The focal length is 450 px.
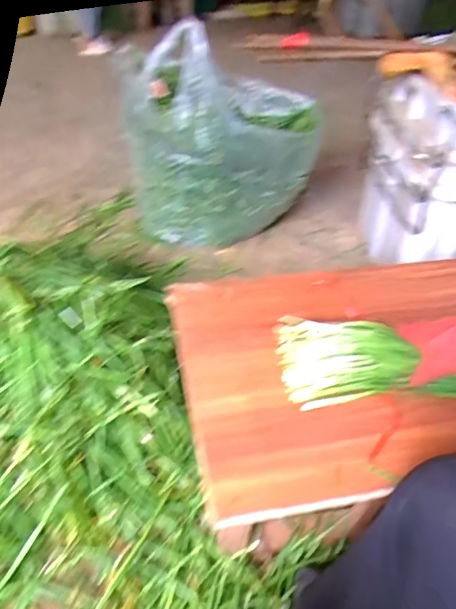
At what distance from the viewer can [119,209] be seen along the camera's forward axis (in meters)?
1.368

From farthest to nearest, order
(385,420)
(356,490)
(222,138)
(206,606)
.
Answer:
(222,138), (206,606), (385,420), (356,490)

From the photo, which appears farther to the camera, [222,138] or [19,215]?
[19,215]

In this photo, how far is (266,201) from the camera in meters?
1.273

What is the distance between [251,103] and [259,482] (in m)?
0.990

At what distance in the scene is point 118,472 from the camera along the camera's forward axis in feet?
2.359

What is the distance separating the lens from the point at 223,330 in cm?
67.1

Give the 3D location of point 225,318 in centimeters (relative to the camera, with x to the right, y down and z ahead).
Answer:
(-0.4, 2.1, 69.5)

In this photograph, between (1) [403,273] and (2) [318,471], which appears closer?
(2) [318,471]

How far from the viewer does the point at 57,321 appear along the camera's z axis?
71.3 centimetres

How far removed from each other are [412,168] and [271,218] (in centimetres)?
51.9

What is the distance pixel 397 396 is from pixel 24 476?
538 mm

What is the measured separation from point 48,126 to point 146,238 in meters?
0.966

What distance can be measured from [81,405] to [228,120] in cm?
71.1

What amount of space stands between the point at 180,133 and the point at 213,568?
0.841 meters

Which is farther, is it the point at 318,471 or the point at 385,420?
the point at 385,420

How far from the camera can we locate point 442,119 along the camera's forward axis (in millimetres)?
854

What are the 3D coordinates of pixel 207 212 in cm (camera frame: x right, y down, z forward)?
(-5.4, -24.5, 120.1)

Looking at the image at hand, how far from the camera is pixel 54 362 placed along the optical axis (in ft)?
2.269

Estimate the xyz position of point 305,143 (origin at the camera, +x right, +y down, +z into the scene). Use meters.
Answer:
(0.191, -0.395, 1.109)

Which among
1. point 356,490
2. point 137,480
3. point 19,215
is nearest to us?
point 356,490

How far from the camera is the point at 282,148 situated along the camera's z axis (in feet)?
3.664

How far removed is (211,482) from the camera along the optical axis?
490mm
